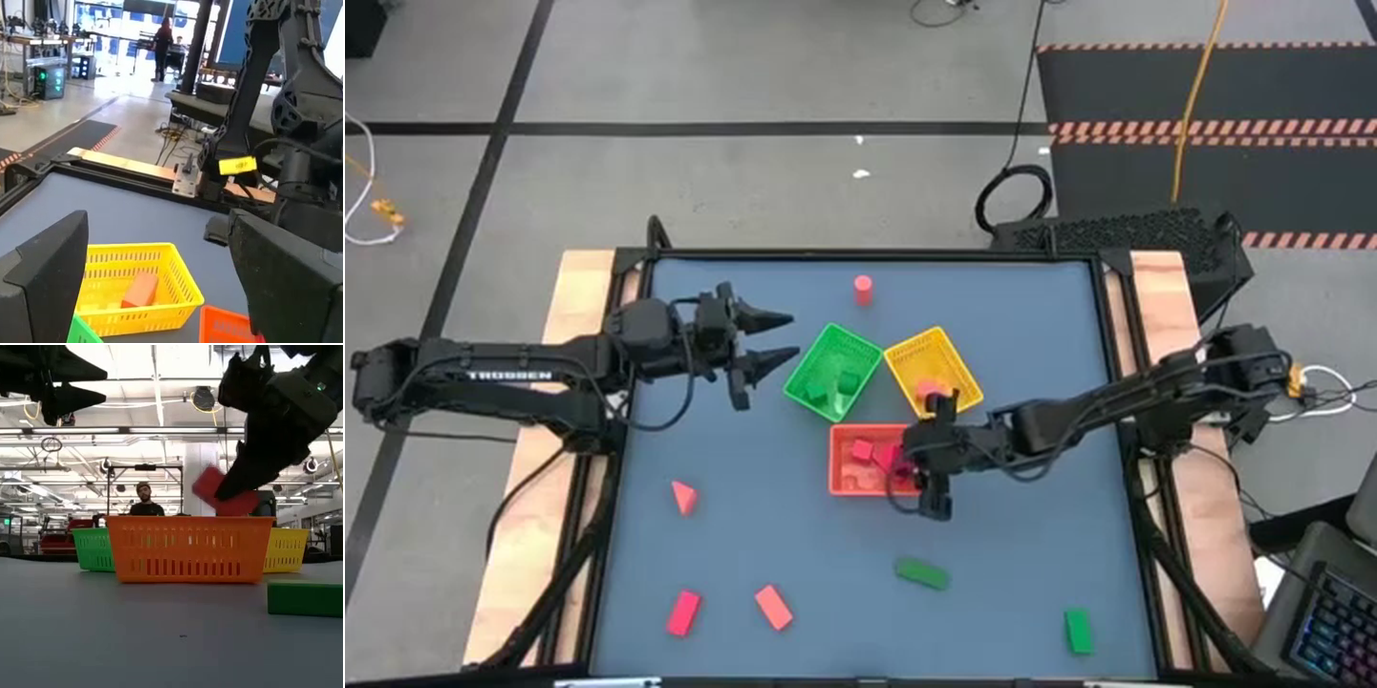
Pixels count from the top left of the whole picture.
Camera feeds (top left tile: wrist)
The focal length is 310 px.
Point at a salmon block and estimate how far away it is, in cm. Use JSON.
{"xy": [140, 288], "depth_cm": 39.6}
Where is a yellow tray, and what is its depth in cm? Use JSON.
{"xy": [106, 262], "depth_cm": 43.3}
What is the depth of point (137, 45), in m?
4.932
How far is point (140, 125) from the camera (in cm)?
407.3
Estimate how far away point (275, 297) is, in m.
0.075
